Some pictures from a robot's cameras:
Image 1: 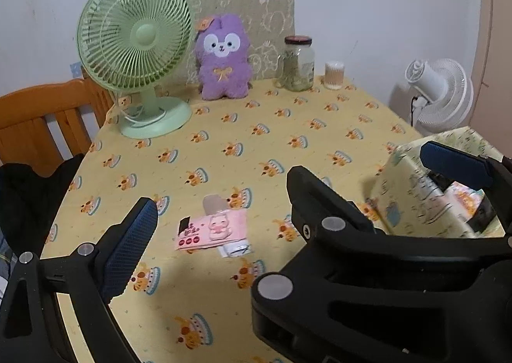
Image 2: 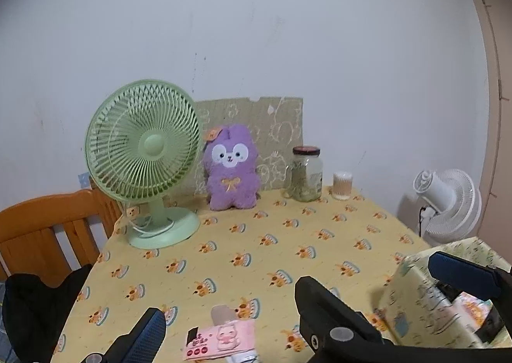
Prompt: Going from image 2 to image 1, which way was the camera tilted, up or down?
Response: down

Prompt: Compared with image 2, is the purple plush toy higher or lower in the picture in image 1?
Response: higher

